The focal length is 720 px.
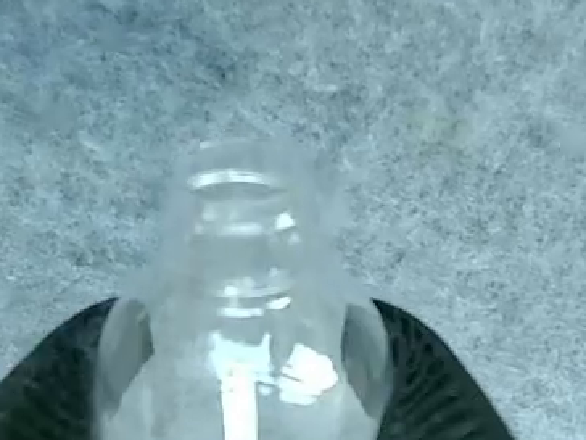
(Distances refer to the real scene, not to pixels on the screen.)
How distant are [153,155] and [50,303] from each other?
0.046 m

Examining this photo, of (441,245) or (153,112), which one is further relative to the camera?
(441,245)

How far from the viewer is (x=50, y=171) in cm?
16.9

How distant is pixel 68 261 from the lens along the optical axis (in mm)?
177

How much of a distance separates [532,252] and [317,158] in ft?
0.206

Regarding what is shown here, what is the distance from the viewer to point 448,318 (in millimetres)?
195

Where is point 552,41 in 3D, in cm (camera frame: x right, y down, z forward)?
(6.3, -4.3, 17.7)

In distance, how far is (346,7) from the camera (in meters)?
0.168

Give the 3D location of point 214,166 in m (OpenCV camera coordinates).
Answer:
(-0.019, -0.013, 0.173)

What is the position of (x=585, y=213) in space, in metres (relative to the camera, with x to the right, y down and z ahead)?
(0.075, -0.002, 0.191)

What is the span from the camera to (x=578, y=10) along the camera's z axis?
0.575ft

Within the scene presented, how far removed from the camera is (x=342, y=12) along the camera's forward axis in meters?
0.168

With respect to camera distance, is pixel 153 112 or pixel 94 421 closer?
pixel 94 421

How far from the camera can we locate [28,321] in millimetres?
180

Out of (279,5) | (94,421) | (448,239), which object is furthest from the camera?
(448,239)

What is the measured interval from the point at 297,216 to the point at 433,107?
0.043 meters

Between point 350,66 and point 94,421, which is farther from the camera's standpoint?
point 350,66

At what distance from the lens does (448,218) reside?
187mm

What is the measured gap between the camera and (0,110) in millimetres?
164

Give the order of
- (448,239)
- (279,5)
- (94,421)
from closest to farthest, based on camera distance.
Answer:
(94,421) → (279,5) → (448,239)

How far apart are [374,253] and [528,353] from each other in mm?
53

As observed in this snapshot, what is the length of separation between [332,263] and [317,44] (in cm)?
5.4

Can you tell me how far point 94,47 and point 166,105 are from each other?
0.021 metres
